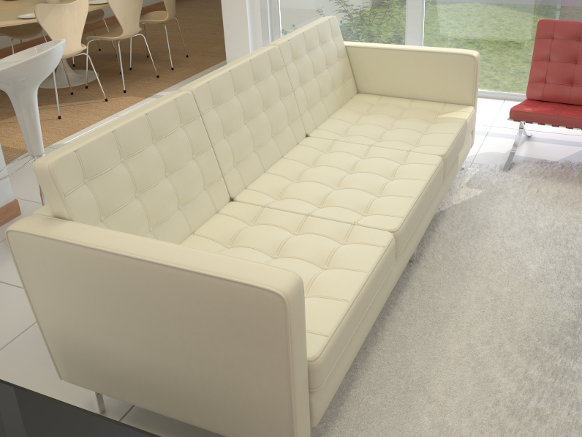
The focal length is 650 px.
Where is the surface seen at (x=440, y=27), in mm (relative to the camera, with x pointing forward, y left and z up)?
(5074, -1200, 1530)

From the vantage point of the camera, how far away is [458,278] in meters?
2.94

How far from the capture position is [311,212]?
104 inches

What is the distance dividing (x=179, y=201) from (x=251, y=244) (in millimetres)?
323

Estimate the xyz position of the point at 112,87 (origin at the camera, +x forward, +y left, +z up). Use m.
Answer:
(5.92, 1.64, 1.20)

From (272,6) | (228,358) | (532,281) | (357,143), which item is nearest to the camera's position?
(228,358)

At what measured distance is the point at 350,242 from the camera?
2443mm

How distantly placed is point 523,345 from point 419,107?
166cm

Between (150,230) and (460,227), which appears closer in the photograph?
(150,230)

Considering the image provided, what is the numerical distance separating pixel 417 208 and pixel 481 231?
76cm

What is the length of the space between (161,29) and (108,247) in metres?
6.81

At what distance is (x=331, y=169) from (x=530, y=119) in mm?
1423

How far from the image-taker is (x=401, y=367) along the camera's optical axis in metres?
2.45

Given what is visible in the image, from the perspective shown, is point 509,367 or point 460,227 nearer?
point 509,367

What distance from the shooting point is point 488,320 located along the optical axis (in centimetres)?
266

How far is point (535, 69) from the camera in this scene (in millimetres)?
4039

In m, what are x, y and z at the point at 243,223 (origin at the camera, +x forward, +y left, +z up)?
(2.60, 0.19, -0.02)

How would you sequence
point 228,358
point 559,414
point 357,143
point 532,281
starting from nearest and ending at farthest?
1. point 228,358
2. point 559,414
3. point 532,281
4. point 357,143

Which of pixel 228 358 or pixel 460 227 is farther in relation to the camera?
pixel 460 227

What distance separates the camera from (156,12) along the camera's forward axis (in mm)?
6583

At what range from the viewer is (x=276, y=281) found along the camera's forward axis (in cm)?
168

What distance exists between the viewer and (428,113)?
11.9ft

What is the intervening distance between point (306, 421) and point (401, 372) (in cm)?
62
